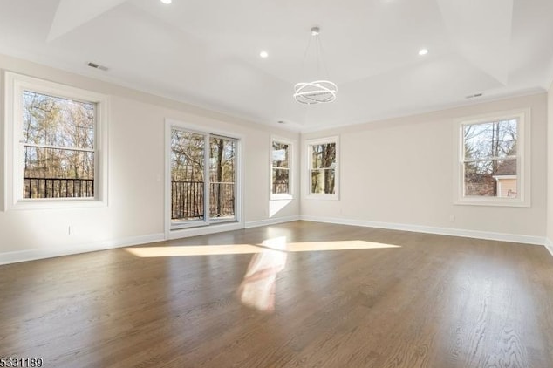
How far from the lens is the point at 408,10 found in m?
3.45

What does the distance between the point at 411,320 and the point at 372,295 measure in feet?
1.67

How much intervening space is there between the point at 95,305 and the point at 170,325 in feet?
2.76

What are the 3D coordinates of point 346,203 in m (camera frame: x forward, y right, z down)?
(7.39, 1.92, 0.54)

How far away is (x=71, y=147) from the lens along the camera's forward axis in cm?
414

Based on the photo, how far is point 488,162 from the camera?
5.44 metres

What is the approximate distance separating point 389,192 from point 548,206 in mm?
2756

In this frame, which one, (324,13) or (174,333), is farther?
(324,13)

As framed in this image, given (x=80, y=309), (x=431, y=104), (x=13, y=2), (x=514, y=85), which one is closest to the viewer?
(x=80, y=309)

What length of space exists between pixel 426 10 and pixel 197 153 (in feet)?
15.5

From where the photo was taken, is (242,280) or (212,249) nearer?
(242,280)

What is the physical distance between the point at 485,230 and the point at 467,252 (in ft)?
5.18

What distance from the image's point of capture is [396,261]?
378 centimetres

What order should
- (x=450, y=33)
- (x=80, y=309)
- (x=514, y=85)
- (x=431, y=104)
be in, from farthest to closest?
(x=431, y=104) > (x=514, y=85) > (x=450, y=33) > (x=80, y=309)

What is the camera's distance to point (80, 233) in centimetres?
416

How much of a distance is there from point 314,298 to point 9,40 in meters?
4.76

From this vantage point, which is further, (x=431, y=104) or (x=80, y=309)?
(x=431, y=104)

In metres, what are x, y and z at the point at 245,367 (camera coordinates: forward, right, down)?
(1.53, -0.18, 1.04)

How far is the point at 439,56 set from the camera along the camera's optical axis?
184 inches

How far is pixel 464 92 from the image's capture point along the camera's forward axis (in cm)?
514

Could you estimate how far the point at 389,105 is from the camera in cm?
606

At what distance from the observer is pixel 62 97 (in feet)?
13.3

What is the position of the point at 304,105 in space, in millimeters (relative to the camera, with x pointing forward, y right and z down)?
(6910, 722, -1997)
